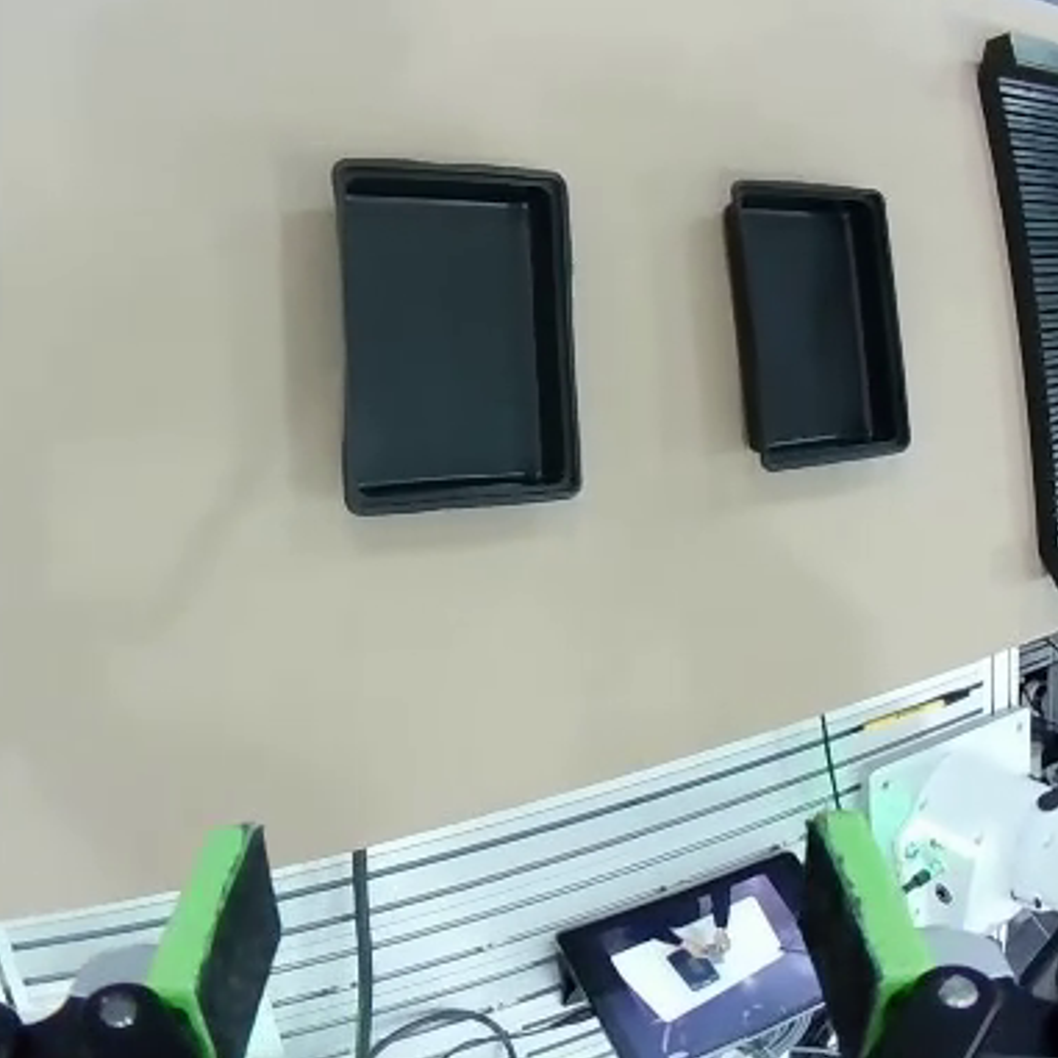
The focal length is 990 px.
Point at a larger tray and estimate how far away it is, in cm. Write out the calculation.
Location: (456, 334)
Opposite edges: (452, 165), (462, 506)
Size in the image = √((462 - 452)² + (506 - 165)²) = 341 px
Physical size ≈ 19.1 cm
Depth = focal length · physical size / size in the image = 990 · 19.1 / 341 = 55.5 cm
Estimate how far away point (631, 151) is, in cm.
60.4
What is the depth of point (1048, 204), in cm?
75.3
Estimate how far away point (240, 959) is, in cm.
12.3
